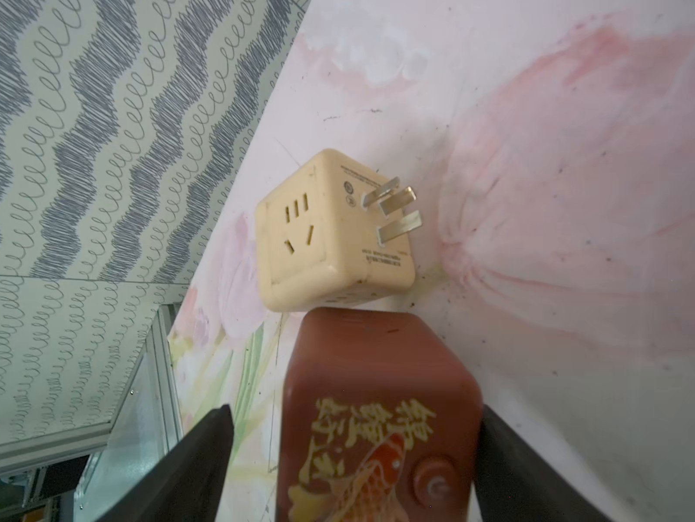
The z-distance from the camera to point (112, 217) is 12.3 inches.
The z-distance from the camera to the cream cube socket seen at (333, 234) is 4.4 inches.
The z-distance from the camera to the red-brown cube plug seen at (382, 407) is 2.9 inches.
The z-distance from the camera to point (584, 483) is 3.8 inches.
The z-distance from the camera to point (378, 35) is 7.2 inches.
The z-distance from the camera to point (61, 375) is 16.1 inches.
